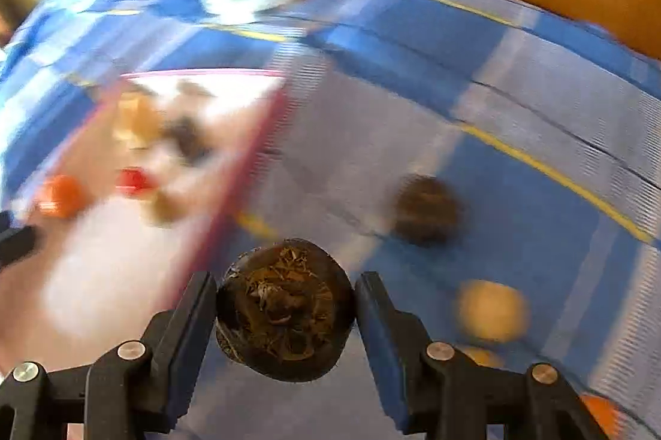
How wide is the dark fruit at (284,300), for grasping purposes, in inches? Close to 1.7 in.
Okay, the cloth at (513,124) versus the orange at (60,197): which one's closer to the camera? The cloth is closest.
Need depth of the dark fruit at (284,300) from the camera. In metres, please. Maybe 0.105 m.
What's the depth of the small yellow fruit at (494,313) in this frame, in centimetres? It's 14.9 cm away.
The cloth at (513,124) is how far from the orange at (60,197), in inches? Close to 14.3 in.
